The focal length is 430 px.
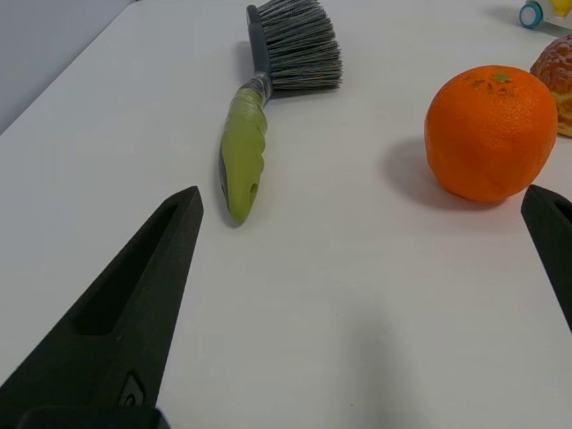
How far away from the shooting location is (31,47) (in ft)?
1.42

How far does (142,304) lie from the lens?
0.08m

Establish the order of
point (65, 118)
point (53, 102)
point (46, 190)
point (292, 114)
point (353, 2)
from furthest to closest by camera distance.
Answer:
point (353, 2)
point (53, 102)
point (65, 118)
point (292, 114)
point (46, 190)

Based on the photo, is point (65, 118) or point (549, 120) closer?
point (549, 120)

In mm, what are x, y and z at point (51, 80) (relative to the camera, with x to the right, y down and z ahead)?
(-235, -136, 460)

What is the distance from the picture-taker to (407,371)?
7.16 inches

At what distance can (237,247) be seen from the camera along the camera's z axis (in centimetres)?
25.2

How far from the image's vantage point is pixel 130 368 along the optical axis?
0.254 ft

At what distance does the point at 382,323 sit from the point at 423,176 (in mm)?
119

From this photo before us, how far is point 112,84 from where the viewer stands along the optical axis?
1.428 ft

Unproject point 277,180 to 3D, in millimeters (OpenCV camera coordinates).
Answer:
(-5, -23, 294)

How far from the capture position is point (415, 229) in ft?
0.80

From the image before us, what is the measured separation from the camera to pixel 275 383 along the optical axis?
188 millimetres

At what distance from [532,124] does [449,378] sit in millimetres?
132

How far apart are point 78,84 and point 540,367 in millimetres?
459

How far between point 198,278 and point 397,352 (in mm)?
114

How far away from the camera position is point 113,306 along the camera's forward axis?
0.284ft

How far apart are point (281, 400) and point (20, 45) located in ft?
1.36

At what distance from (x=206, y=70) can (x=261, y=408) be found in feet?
1.15

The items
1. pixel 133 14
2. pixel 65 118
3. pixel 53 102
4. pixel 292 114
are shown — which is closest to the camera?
pixel 292 114

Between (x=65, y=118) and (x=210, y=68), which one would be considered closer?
(x=65, y=118)

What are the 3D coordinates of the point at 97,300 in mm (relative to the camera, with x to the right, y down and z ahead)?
(-35, 17, 85)

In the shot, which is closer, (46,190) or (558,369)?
(558,369)
